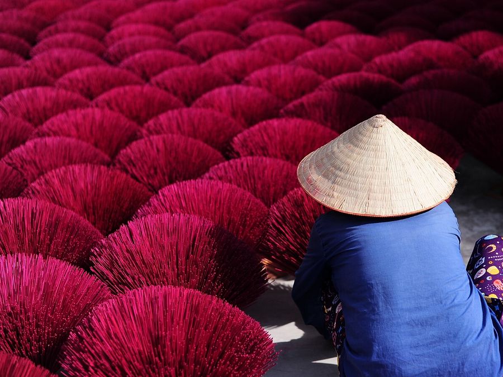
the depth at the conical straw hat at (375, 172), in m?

~2.598 m

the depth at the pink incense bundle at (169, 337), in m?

~2.383 m

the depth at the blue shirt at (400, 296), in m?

~2.461 m

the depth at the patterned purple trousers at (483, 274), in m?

~2.756 m

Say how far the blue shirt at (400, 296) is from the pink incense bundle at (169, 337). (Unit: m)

~0.573 m

